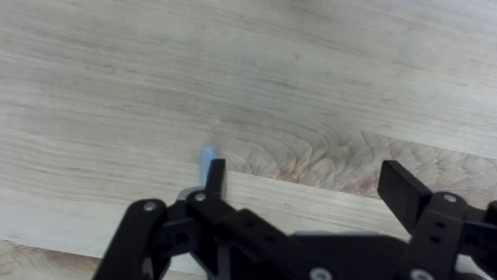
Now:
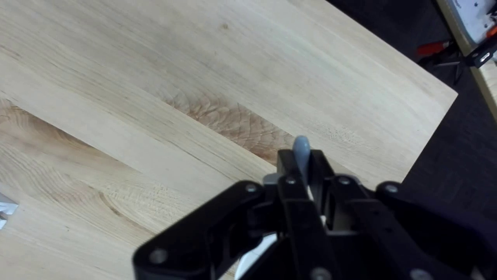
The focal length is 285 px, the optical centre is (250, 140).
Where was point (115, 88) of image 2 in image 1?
[147, 175]
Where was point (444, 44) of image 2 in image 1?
out of view
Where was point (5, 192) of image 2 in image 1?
out of view
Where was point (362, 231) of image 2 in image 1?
on the gripper
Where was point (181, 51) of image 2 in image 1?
[233, 74]
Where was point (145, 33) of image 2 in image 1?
[158, 66]
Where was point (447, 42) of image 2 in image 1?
out of view
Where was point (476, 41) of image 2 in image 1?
out of view
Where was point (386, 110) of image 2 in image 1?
out of view
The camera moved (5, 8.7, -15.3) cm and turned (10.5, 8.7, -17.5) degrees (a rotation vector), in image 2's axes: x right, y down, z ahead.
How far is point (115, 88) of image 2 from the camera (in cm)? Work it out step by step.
Match in image 1: (147, 175)
Lens distortion: small
Without the rotation = (147, 175) rotated by (-10.5, -8.7, 17.5) degrees = (76, 190)
Shift in y = 190 - 88 = 102 px
Pixels from centre = 190 - 140 = 50 px
Depth = (focal length · move down - pixels from centre · move ahead) / shift = (285 · 8.7 - 50 · (-15.3)) / 102 = (2479.5 - (-765)) / 102 = 3244.5 / 102 = 31.8 cm
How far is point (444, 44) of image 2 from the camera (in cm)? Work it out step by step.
Match in image 1: out of view, so can't triangulate
Estimated depth ≈ 57.9 cm
